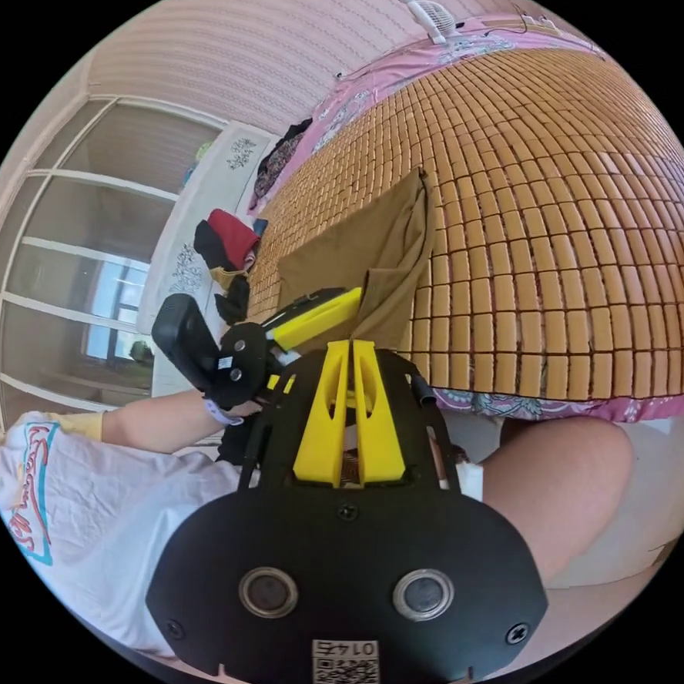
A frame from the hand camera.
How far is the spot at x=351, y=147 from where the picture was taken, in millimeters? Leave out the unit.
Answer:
431
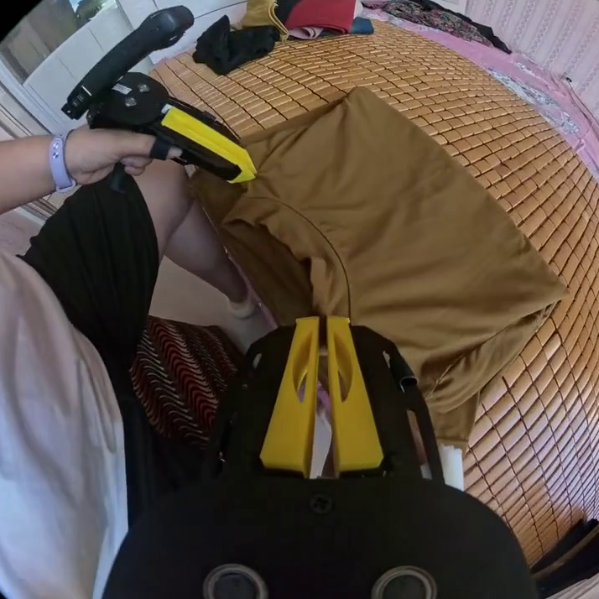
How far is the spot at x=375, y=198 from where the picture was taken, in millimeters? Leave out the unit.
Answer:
243
